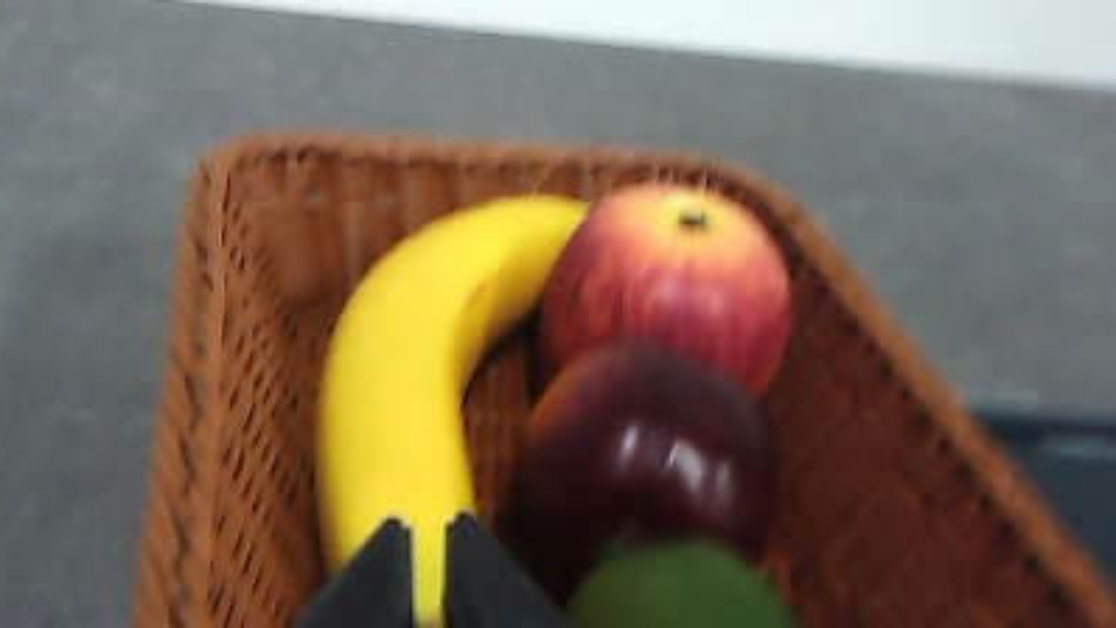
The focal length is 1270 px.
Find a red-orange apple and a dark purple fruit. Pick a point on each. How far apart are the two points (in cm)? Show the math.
Red-orange apple: at (665, 281), depth ≈ 33.8 cm
Dark purple fruit: at (643, 449), depth ≈ 28.9 cm
Difference across the image ≈ 4.0 cm
Depth difference = 33.8 - 28.9 = 4.9 cm
Straight-line distance = √(difference across the image² + depth difference²) = √(4.0² + 4.9²) = 6.3 cm
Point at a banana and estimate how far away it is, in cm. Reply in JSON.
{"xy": [405, 368], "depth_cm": 32.2}
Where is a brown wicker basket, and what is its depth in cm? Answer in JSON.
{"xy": [228, 413], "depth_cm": 28.4}
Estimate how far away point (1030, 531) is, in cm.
27.4
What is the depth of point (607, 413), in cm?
29.6
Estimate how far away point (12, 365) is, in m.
0.389
